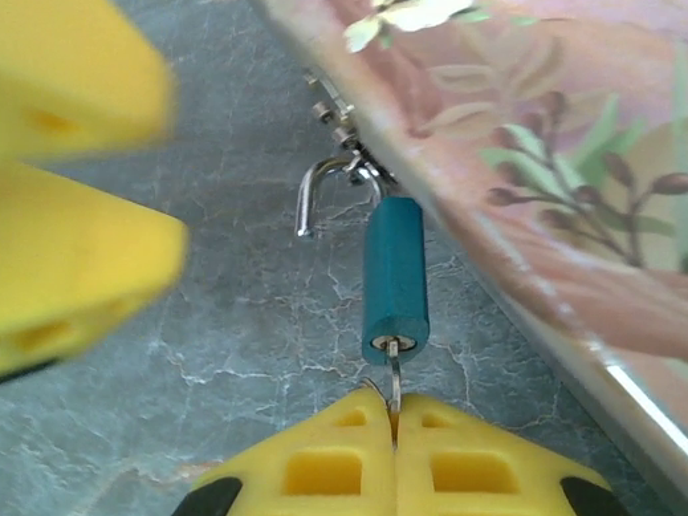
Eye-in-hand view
Question: what correction lines the end effector up with the padlock seen at (x=395, y=275)? horizontal and vertical
I need it in metres. Return JSON. Use signs: + is right and down.
Answer: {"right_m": 0.00, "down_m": -0.02}

